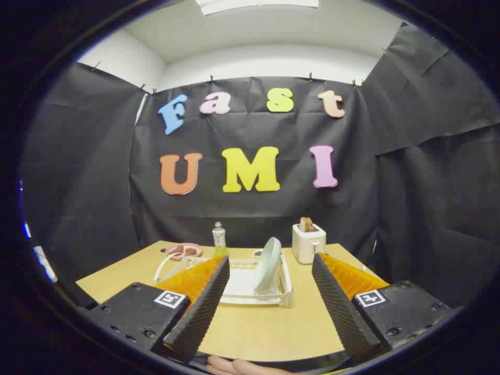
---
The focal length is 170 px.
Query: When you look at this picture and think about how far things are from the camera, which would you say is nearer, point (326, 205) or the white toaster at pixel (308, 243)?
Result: The white toaster at pixel (308, 243)
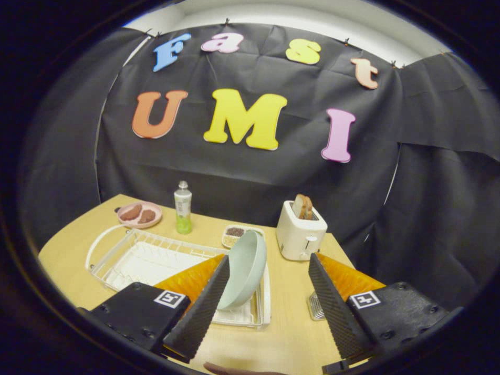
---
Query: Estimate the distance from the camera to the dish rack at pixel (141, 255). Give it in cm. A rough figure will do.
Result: 39 cm
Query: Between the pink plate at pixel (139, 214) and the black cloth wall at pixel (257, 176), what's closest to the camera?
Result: The pink plate
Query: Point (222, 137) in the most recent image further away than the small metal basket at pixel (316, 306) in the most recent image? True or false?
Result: True
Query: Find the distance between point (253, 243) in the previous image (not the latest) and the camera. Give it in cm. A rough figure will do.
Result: 101 cm
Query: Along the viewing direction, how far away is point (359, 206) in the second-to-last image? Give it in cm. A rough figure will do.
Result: 94 cm
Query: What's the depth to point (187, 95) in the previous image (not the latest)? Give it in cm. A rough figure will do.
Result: 111 cm
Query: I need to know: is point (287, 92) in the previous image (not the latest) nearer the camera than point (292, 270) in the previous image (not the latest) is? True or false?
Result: False
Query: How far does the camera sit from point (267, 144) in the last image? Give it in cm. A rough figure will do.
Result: 76 cm
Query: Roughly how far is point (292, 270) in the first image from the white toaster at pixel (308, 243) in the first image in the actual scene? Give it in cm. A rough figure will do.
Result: 15 cm
